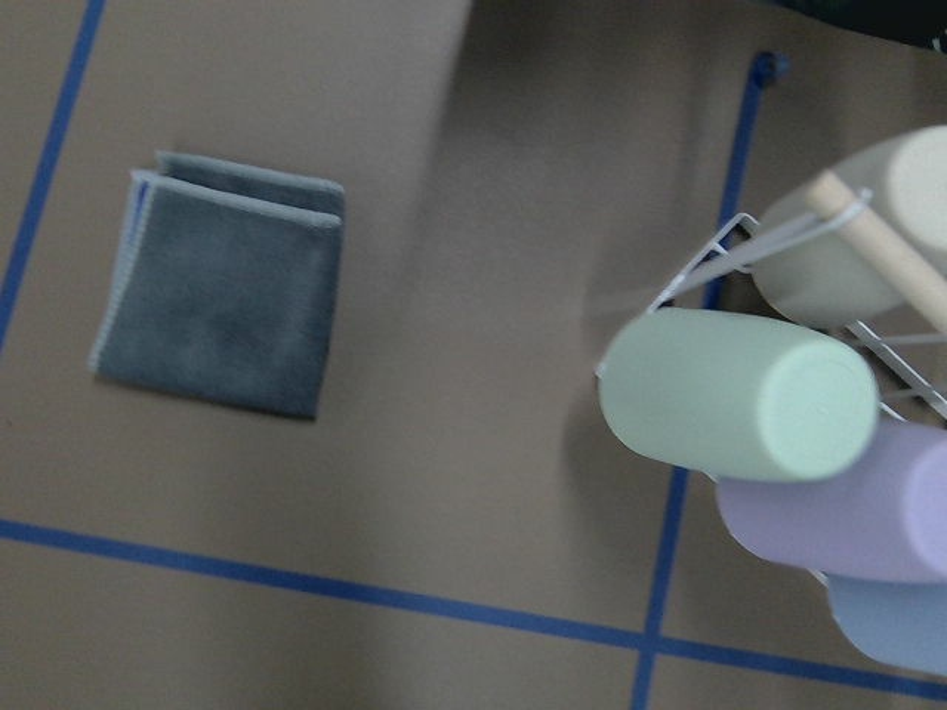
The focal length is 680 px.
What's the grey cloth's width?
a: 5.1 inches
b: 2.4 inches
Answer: a
